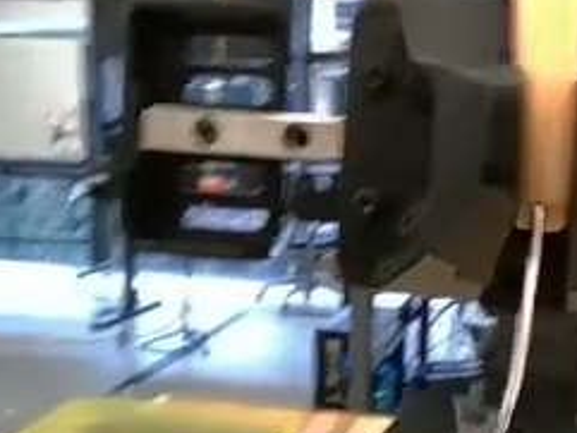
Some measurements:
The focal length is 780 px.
Query: Find the distance between the spot at (x=20, y=187) and the camera.
A. 243 cm
B. 114 cm
C. 517 cm
D. 54 cm
Result: C
Query: Say the depth of the spot at (x=185, y=120).
A. 29 cm
B. 73 cm
C. 18 cm
D. 46 cm
Result: C
Query: How far back is the spot at (x=25, y=22) relative to the spot at (x=355, y=307), as seen by the camera?
A. 160 cm
B. 315 cm
Result: B
Query: The spot at (x=365, y=51) — depth?
A. 15 cm
B. 10 cm
Result: A
